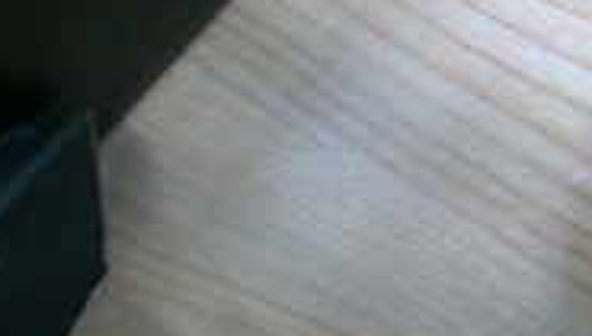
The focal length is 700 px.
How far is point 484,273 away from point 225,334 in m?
0.038

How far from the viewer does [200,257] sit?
10.2 cm

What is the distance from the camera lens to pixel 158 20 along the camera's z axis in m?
0.103

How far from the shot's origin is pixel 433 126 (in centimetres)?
11.0

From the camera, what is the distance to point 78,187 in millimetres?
78

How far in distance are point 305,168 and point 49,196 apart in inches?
1.80

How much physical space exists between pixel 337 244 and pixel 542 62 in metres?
0.047

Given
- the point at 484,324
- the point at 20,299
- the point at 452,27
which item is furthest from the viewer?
the point at 452,27

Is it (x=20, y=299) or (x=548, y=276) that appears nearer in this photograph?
(x=20, y=299)

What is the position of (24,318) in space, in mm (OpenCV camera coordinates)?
(-25, 14, 66)

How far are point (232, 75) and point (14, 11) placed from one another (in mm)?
44

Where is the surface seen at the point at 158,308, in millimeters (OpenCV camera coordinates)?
(-19, 20, 100)

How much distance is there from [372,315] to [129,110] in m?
0.049

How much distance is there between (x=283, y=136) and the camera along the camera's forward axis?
0.110 metres

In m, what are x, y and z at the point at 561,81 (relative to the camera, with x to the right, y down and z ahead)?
(0.044, -0.014, 0.113)

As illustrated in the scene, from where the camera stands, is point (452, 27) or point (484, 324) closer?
point (484, 324)

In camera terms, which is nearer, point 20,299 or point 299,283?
point 20,299

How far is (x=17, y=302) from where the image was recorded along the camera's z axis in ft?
0.213

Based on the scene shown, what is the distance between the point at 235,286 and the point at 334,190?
0.021 m

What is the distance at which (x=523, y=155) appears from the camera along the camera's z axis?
0.108 meters

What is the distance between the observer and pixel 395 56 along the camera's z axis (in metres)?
0.116

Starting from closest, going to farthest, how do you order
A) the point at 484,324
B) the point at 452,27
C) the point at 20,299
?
the point at 20,299 → the point at 484,324 → the point at 452,27

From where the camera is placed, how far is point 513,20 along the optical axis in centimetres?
11.9
